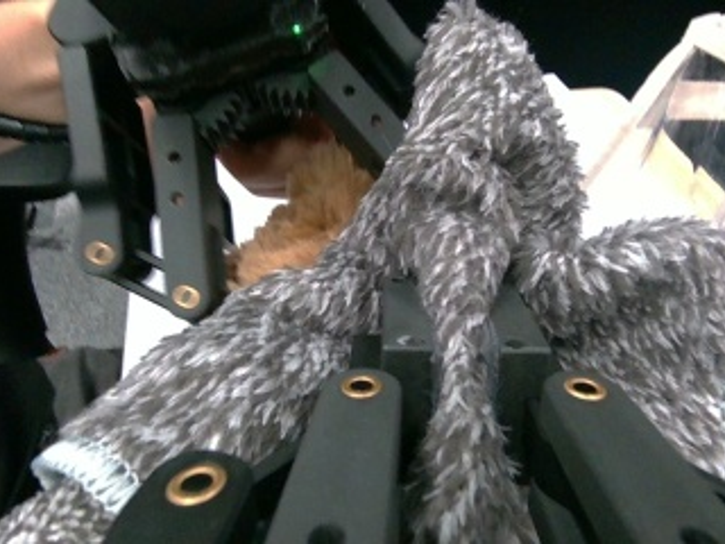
| point (x=82, y=341) z-depth (m) | 1.165 |
| the grey cloth located at (x=458, y=341) z-depth (m) | 0.081 |
| point (x=422, y=388) z-depth (m) | 0.079 |
| point (x=515, y=245) z-depth (m) | 0.094 |
| point (x=678, y=425) z-depth (m) | 0.087 |
| point (x=365, y=334) z-depth (m) | 0.093 |
